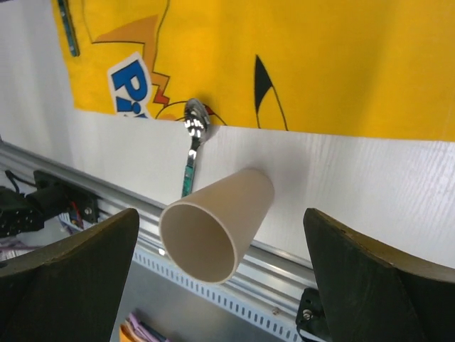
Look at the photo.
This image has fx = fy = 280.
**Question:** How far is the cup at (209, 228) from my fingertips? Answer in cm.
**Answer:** about 17.1 centimeters

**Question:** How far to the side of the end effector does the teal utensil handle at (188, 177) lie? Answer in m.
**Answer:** left 0.050 meters

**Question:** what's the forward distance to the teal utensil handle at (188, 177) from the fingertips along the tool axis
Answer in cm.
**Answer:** about 16.6 centimeters

